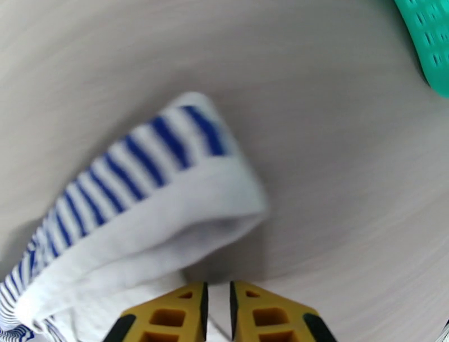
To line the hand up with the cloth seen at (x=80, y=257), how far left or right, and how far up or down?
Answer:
For the TCP to aim directly at the cloth seen at (x=80, y=257), the required in-plane correction is 6.4 centimeters left and 1.5 centimeters up.
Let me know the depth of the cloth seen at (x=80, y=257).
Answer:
The depth at the cloth seen at (x=80, y=257) is 8.3 centimeters.
